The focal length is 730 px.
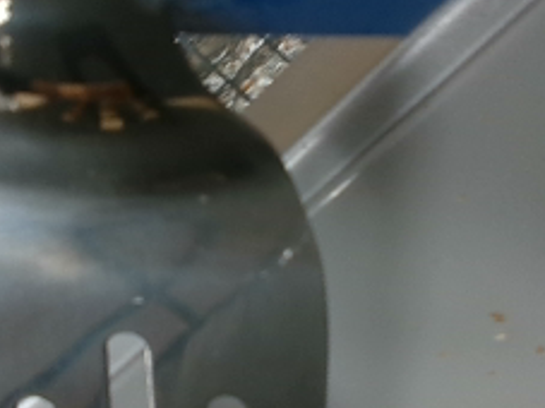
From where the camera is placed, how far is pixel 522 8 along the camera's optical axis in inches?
4.51

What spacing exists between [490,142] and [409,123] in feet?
0.046

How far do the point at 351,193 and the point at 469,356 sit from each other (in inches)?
1.62

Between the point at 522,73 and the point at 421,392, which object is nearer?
the point at 522,73

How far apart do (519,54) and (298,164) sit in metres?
0.039

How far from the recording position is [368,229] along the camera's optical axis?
0.132m

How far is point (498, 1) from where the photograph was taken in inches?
4.48

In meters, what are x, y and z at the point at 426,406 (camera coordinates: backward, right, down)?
(-0.148, 0.030, 0.040)

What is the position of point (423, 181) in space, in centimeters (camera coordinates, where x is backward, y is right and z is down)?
(-12.7, 2.6, -0.4)

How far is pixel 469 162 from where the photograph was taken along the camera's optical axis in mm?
126

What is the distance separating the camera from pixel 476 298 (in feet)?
0.450

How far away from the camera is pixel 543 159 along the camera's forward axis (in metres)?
0.125

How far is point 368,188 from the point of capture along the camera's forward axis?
0.421 ft

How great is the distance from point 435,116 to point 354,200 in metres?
0.020

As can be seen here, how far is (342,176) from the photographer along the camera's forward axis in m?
0.128

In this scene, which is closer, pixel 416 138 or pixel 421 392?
pixel 416 138
